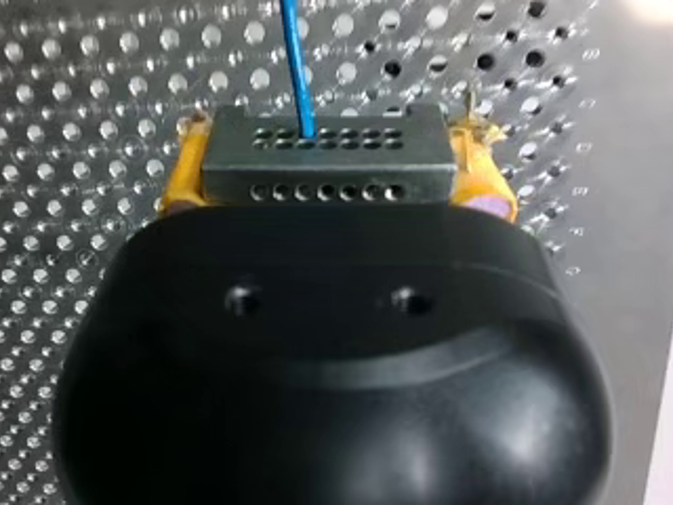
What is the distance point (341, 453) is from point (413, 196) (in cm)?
6.7

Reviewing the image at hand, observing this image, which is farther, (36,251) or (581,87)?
(36,251)

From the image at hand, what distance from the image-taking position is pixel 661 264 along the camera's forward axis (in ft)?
1.010

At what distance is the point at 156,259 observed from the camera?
0.084 meters

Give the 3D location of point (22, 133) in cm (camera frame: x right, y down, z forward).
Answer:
(-16.1, -6.1, 31.7)

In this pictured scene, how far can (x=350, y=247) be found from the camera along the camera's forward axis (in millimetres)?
85

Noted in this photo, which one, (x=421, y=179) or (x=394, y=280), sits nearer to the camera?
(x=394, y=280)

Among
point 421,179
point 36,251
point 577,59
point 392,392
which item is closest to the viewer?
point 392,392

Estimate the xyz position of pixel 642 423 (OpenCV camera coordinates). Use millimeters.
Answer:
(163, 91, 345)

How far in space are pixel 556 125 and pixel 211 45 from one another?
16.0cm

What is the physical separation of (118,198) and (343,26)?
14.5 centimetres

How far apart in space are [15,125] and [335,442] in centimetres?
31.1

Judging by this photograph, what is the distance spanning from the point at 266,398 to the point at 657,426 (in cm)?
34.0

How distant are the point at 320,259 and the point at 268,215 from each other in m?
0.013

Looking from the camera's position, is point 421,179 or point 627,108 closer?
point 421,179

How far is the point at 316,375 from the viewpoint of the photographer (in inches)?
2.68

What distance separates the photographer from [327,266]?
0.269ft

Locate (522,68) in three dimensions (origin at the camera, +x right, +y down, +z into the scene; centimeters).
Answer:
(8.0, -8.0, 27.9)

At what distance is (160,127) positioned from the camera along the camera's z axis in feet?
1.011

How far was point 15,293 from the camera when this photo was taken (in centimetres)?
35.9

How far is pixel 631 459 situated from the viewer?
355 millimetres

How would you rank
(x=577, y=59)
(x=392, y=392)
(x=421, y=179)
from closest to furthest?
(x=392, y=392)
(x=421, y=179)
(x=577, y=59)

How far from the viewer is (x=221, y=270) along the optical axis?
3.21 inches
